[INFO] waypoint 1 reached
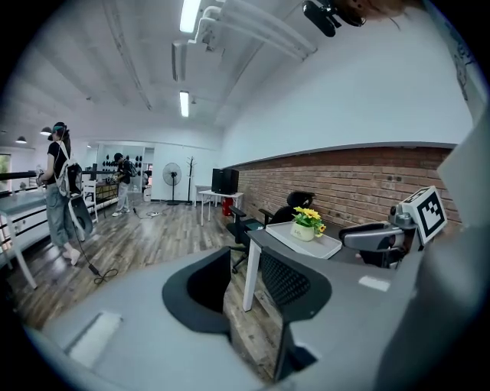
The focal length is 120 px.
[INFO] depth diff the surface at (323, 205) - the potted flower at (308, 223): 1.5 ft
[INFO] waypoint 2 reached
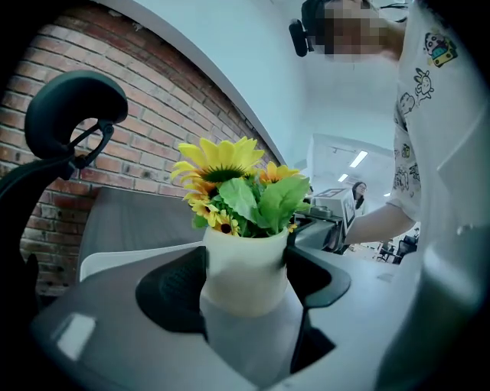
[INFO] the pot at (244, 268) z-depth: 0.2 ft
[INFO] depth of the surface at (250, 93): 1.9 ft
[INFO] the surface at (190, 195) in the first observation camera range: 12.0 ft
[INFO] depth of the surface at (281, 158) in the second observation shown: 4.4 ft
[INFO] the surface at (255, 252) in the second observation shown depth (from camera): 0.2 ft
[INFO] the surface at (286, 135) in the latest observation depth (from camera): 4.0 ft
